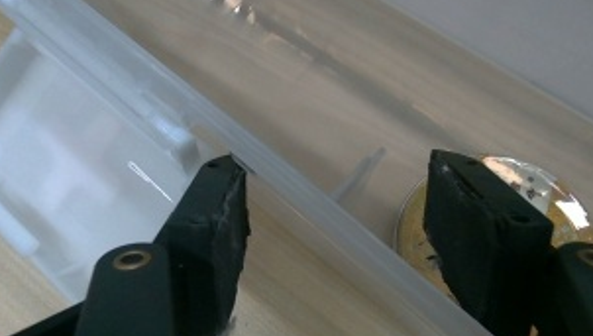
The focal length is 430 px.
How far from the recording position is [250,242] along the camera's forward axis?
177 millimetres

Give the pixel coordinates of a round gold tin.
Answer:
(527,193)

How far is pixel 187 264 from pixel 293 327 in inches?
4.33

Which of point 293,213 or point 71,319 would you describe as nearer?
point 71,319

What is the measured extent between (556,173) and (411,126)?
0.212ft

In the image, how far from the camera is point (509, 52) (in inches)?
7.87

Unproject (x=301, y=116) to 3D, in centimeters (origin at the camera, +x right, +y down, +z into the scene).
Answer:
(0.2, -2.3, 19.3)

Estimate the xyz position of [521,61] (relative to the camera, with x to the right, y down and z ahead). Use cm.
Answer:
(10.6, -5.0, 19.8)

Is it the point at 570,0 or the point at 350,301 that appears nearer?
the point at 350,301

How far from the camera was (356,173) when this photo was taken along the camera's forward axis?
0.18 m

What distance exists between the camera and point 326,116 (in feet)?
0.63

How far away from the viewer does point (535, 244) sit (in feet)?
0.22

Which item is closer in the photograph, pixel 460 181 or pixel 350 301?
pixel 460 181

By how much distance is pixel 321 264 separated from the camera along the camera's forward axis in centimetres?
17.4

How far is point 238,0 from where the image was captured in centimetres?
21.3

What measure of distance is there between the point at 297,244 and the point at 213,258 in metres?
0.11

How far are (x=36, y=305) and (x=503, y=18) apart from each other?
0.24 m

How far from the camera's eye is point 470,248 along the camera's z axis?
0.08m
